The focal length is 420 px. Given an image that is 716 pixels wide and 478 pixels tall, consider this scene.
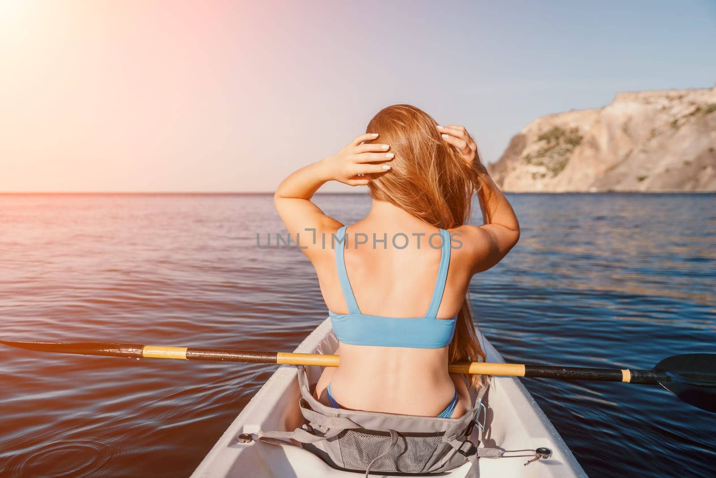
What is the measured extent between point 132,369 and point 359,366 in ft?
13.9

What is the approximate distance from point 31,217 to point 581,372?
41.8 meters

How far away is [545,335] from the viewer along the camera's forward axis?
6.73 metres

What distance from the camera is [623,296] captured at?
905cm

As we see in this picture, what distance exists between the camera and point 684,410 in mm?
4398

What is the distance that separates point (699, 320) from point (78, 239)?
21.5 metres

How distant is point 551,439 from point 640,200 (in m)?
62.8

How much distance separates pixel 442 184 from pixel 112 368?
4950 mm

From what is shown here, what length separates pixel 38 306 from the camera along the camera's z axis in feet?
25.9

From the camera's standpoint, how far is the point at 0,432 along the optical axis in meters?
3.72

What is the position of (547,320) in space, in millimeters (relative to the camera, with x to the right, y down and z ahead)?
(3345, 1442, 7477)

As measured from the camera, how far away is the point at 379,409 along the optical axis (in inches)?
79.6

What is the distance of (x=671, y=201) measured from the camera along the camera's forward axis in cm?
4794

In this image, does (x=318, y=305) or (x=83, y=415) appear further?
(x=318, y=305)

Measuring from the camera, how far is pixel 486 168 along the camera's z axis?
2.55 metres

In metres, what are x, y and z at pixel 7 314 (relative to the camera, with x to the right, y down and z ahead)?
(-6.10, 1.31, 7.39)

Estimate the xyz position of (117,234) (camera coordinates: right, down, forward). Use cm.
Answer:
(-1212, -25, 2136)

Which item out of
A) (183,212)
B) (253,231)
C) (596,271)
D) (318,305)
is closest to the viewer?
(318,305)

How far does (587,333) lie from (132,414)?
6433 millimetres

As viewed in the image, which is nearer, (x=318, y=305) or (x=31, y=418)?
(x=31, y=418)

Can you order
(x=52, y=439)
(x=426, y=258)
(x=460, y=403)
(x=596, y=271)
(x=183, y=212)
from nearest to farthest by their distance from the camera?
(x=426, y=258) → (x=460, y=403) → (x=52, y=439) → (x=596, y=271) → (x=183, y=212)

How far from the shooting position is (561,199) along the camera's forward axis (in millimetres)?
65688

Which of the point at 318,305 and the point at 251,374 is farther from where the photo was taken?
the point at 318,305
